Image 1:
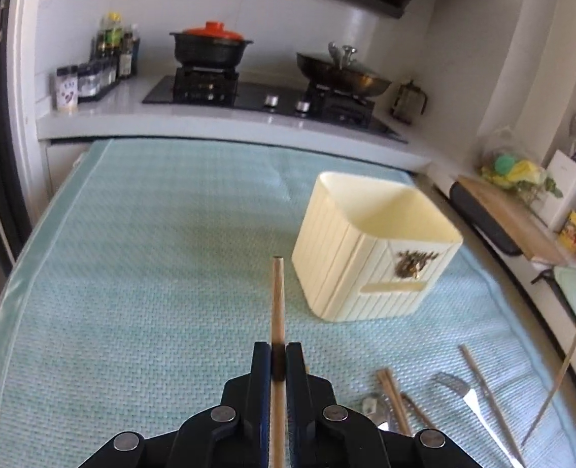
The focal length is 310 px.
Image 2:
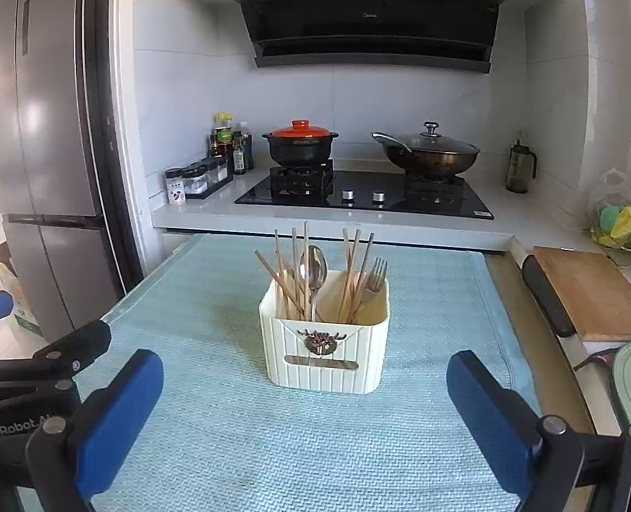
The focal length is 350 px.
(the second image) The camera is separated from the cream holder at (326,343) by 410 mm.
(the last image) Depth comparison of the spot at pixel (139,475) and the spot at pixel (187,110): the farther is the spot at pixel (187,110).
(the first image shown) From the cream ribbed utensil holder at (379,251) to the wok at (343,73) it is 709 mm.
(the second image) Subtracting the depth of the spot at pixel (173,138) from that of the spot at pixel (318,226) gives -163 mm.
